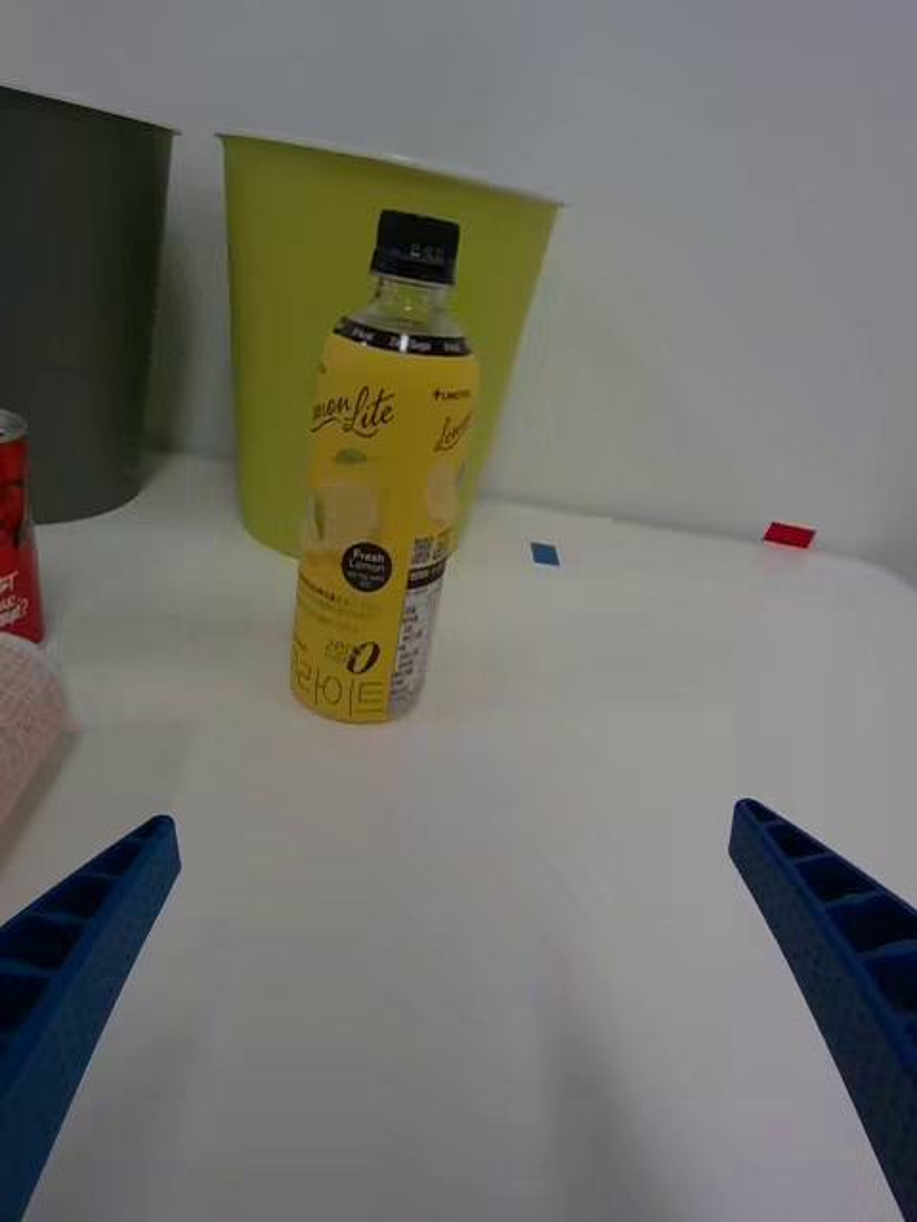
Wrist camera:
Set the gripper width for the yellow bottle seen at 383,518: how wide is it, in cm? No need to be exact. 6 centimeters wide.
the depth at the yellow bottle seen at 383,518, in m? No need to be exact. Maybe 0.29 meters.
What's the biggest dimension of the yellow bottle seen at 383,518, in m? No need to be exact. My estimate is 0.21 meters.
